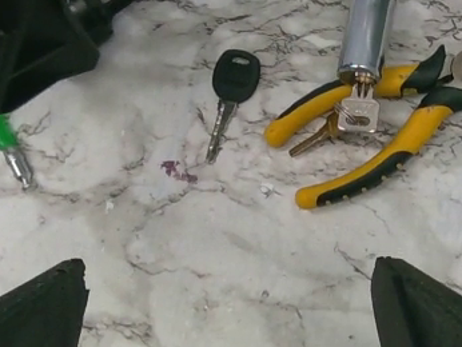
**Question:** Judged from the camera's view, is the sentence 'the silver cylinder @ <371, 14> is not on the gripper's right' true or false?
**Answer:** false

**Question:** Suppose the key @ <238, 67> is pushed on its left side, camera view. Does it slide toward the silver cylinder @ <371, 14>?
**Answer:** yes

